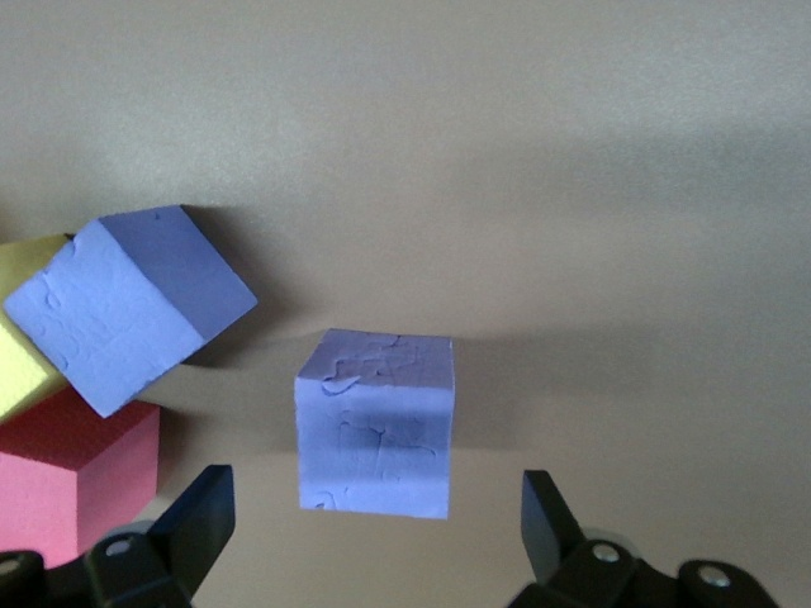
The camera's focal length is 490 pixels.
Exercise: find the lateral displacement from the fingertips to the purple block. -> 0.3 cm to the left
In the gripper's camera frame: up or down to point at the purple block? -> up
